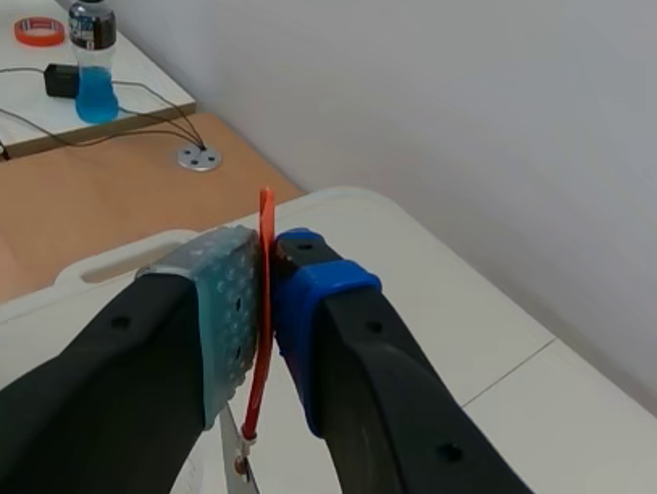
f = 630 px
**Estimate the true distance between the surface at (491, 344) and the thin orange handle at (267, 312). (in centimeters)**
46.4 cm

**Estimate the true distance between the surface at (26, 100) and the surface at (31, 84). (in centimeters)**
5.5 cm

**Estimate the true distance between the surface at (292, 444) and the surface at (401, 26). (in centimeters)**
52.8 cm

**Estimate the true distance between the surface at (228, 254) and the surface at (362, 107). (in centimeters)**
78.1 cm

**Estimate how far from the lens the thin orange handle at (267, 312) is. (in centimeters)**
12.9 cm

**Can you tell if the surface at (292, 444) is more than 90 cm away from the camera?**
No

